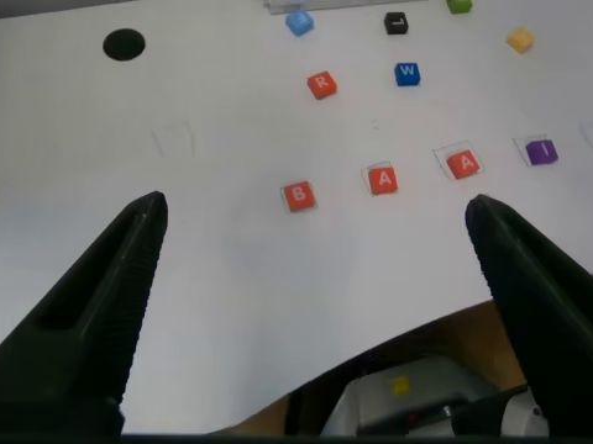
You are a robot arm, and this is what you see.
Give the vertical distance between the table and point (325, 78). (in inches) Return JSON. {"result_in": 0.7}
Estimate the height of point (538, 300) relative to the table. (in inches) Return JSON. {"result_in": 14.7}
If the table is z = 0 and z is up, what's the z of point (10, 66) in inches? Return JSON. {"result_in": 0.0}
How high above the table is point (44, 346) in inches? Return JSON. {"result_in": 14.9}
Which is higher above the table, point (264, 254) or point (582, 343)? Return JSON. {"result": "point (582, 343)"}
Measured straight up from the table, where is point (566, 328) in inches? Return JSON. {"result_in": 15.0}
